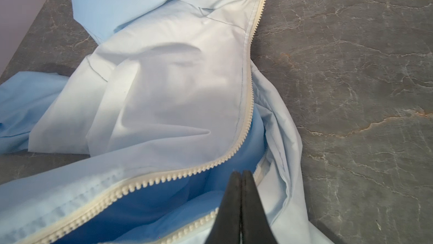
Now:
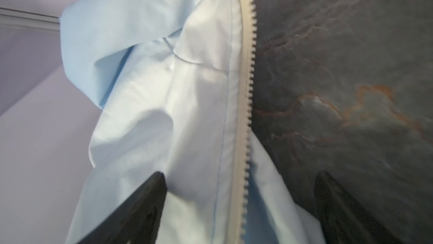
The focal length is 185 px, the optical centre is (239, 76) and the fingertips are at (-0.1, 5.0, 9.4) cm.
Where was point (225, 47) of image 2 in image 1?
[246, 22]
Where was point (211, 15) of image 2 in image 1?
[240, 9]
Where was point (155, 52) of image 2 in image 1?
[194, 12]
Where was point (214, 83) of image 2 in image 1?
[240, 33]
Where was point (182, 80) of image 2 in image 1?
[216, 29]
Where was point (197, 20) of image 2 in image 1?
[230, 8]
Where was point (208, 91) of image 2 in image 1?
[237, 36]
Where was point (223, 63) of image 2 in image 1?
[245, 27]
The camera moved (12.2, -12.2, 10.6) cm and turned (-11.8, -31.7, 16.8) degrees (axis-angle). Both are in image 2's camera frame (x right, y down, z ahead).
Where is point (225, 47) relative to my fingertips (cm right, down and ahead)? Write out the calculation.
Match in image 1: (246, 22)
Lens distortion: small
Without the rotation = (246, 22) rotated by (11.8, 31.7, -16.8) degrees = (339, -55)
Disparity in x = 339 - 225 = 114 px
Pixels from centre = 339 - 239 = 100 px
Depth = (focal length · move right - pixels from centre · move ahead) / disparity = (185 · 12.2 - 100 · 10.6) / 114 = (2257 - 1060) / 114 = 1197 / 114 = 10.5 cm
Right of the camera = (x - centre x) · depth / focal length = (225 - 239) · 10.5 / 185 = -0.8 cm
Down from the camera = (y - centre y) · depth / focal length = (47 - 76) · 10.5 / 185 = -1.6 cm
From the fingertips = (right, down, depth) - fingertips = (-0.8, -1.6, 10.5) - (-0.1, 5.0, 9.4) = (-0.7, -6.6, 1.1) cm
Between the fingers? no
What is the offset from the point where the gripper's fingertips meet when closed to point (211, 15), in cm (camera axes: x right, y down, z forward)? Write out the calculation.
Match in image 1: (240, 9)
Lens distortion: small
Without the rotation = (240, 9) rotated by (11.8, 31.7, -16.8) degrees = (326, -67)
Disparity in x = 326 - 211 = 115 px
Pixels from centre = 326 - 239 = 87 px
Depth = (focal length · move right - pixels from centre · move ahead) / disparity = (185 · 12.2 - 87 · 10.6) / 115 = (2257 - 922.2) / 115 = 1334.8 / 115 = 11.6 cm
Right of the camera ≈ -1.8 cm
Down from the camera ≈ -3.6 cm
From the fingertips = (right, down, depth) - fingertips = (-1.8, -3.6, 11.6) - (-0.1, 5.0, 9.4) = (-1.7, -8.6, 2.2) cm
Between the fingers? no
